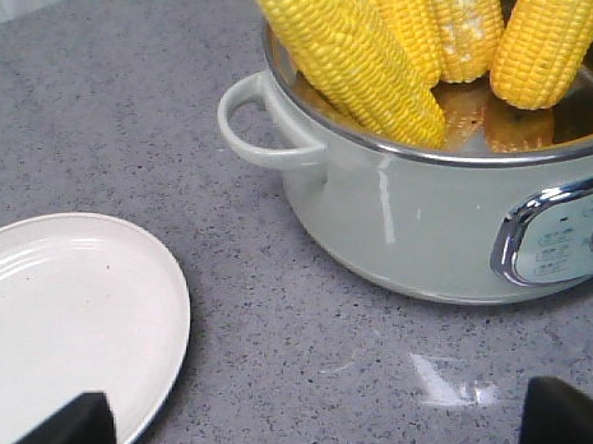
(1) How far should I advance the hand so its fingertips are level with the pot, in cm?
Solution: 18.5 centimeters
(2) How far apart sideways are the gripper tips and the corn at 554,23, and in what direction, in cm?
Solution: 13.6 centimeters right
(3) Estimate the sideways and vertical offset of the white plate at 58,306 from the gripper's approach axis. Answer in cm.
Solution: 16.3 centimeters left and 10.3 centimeters down
